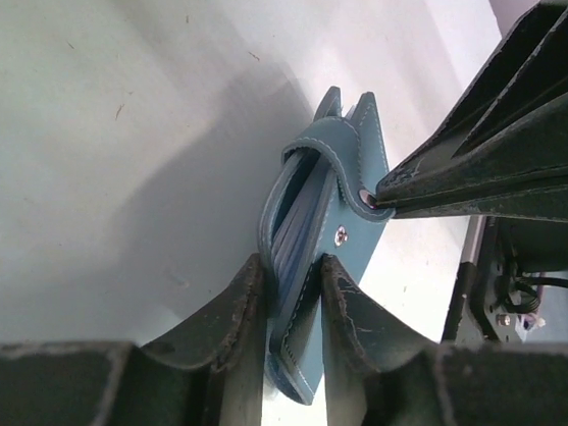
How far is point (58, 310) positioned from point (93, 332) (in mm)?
12

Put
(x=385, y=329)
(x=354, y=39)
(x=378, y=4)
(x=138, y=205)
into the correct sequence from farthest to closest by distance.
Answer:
(x=378, y=4) > (x=354, y=39) > (x=138, y=205) > (x=385, y=329)

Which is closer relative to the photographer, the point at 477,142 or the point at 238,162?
the point at 477,142

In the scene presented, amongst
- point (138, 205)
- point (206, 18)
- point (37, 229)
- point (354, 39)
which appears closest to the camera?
point (37, 229)

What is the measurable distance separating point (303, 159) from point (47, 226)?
7.5 centimetres

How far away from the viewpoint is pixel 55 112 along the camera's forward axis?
0.123 meters

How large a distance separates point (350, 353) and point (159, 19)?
0.133 meters

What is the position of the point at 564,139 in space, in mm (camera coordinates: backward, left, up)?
(-93, -61, 16)

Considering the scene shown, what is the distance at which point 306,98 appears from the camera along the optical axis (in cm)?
20.7

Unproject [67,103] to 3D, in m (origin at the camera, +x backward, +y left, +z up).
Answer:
(-0.126, 0.061, 0.031)

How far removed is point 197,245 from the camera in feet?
0.499

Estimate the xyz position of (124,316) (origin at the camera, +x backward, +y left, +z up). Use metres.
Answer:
(-0.131, 0.047, -0.031)

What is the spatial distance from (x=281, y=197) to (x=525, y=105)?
75mm

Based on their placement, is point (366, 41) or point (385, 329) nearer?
point (385, 329)

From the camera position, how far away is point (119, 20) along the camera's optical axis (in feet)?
0.463

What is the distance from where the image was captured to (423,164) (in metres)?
0.145

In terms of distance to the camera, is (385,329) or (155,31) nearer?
(385,329)

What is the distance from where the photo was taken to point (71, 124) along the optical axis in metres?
0.126

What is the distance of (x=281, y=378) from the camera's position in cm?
12.5

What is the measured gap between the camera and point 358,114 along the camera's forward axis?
15.2 centimetres

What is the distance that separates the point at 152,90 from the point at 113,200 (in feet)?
0.132

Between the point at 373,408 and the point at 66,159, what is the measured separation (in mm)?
110

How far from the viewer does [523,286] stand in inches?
14.84
